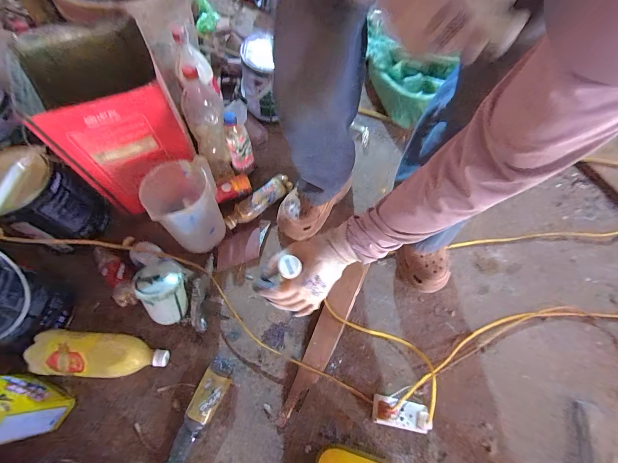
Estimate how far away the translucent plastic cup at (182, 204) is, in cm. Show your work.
Edges: (171, 161), (193, 253)
True span ≈ 22.4 cm
Apparent span = √((193 − 171)² + (253 − 161)²) = 95 px
Focal length ≈ 290 px
Distance from the camera = focal length × true span / apparent span = 290 × 22.4 / 95 = 68.4 cm
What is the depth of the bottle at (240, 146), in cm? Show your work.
Edges: (231, 111), (246, 173)
True span ≈ 16.8 cm
Apparent span = √((246 − 231)² + (173 − 111)²) = 64 px
Distance from the camera = focal length × true span / apparent span = 290 × 16.8 / 64 = 76.1 cm
